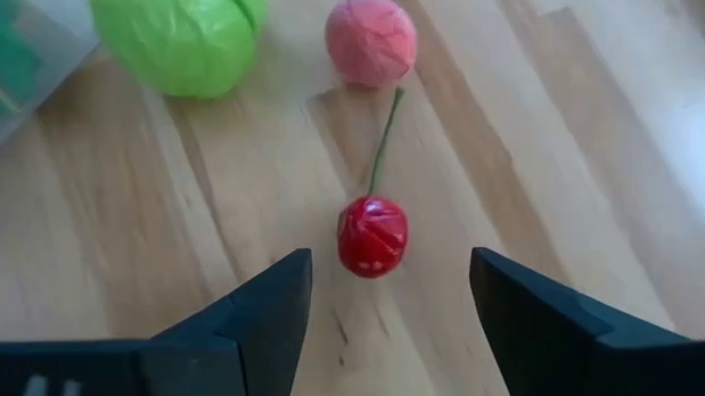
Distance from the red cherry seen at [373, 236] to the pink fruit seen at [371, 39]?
6.3 cm
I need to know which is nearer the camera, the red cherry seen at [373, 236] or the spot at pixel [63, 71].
the red cherry seen at [373, 236]
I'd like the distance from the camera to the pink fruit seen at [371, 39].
11.9 cm
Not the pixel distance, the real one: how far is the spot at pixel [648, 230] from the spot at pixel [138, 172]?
19.0 cm
